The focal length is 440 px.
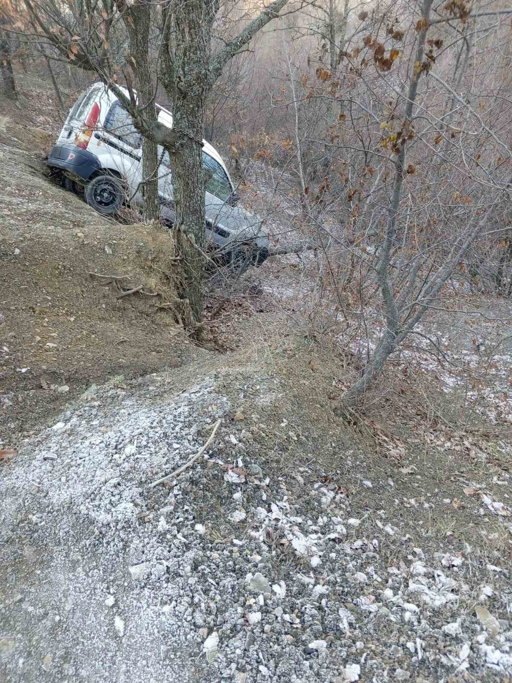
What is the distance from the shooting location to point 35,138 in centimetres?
921

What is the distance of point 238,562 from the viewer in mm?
2393

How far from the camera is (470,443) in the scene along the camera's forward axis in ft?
14.7

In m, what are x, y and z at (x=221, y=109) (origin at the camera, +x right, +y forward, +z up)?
(-0.97, 12.46, 6.52)

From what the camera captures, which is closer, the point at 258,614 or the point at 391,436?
the point at 258,614

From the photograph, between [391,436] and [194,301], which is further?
[194,301]

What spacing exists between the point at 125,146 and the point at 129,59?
2.05 meters

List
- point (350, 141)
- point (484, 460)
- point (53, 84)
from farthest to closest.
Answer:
point (53, 84), point (350, 141), point (484, 460)

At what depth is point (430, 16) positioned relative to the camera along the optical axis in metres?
2.59

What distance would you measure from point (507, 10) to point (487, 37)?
1.48 meters

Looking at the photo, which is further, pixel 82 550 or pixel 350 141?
pixel 350 141

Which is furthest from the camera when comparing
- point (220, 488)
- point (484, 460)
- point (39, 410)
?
point (484, 460)

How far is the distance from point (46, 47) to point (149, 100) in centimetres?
936

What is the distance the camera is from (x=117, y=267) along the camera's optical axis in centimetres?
483

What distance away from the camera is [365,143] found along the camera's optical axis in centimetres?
672

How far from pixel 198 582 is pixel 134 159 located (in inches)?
256

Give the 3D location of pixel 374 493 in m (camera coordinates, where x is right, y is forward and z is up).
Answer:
(0.85, 3.18, -1.09)

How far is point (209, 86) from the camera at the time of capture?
4.54m

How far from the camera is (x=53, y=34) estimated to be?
472 cm

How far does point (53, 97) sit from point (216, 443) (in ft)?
45.4

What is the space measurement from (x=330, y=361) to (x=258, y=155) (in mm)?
2599

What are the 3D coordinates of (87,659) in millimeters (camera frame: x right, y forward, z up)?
(-753, 1976, -1420)

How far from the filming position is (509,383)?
19.4 feet
